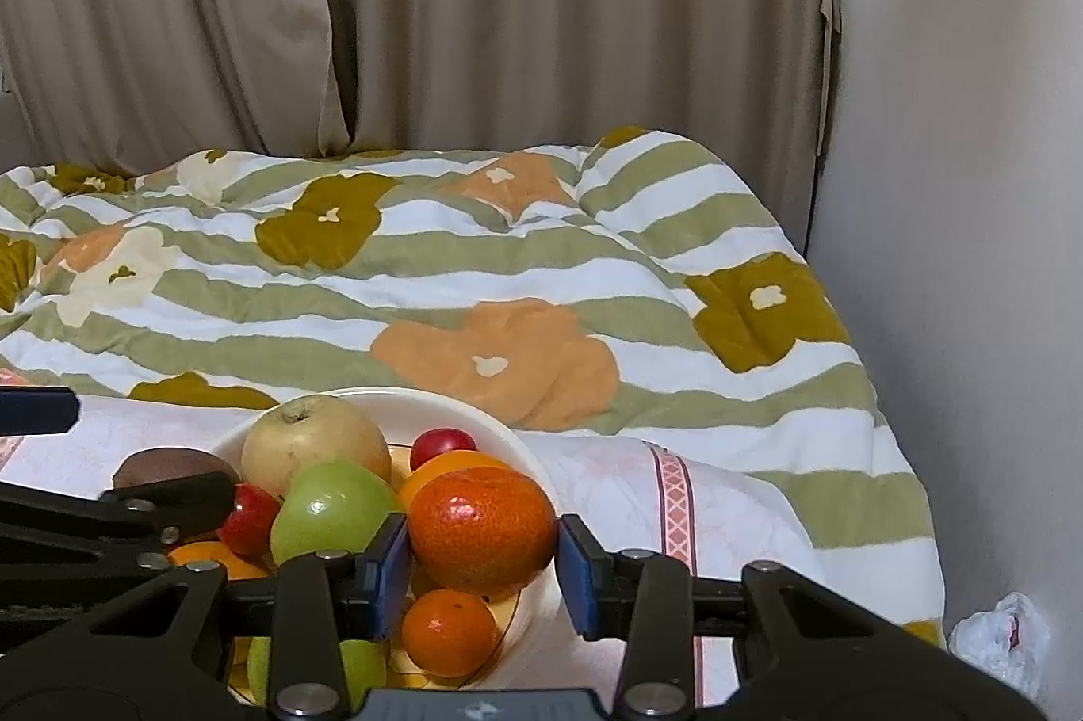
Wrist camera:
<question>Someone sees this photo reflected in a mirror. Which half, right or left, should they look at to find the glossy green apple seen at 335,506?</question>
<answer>right</answer>
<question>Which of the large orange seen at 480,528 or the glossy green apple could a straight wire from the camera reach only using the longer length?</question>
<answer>the glossy green apple</answer>
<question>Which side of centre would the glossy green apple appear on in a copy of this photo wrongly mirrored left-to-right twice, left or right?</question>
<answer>left</answer>
